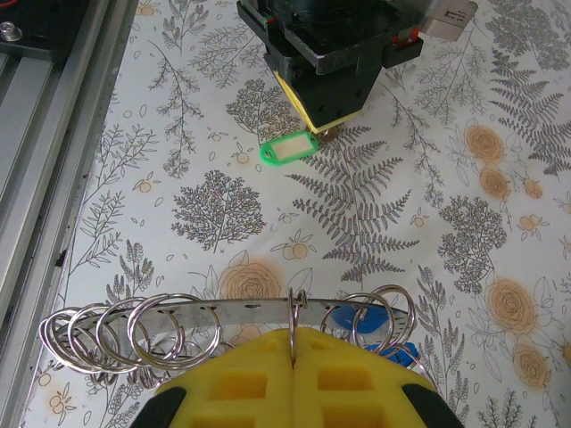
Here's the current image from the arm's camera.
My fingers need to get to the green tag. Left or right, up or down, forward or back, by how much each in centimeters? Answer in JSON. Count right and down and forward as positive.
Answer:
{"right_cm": -0.4, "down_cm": -0.2, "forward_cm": 19.5}
